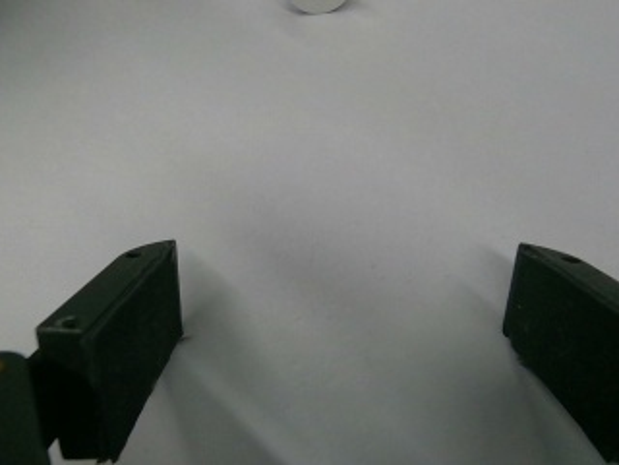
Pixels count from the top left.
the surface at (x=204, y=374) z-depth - 96 mm
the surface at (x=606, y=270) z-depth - 110 mm
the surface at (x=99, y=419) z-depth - 60 mm
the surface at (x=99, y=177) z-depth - 122 mm
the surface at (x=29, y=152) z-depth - 127 mm
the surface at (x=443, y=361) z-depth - 98 mm
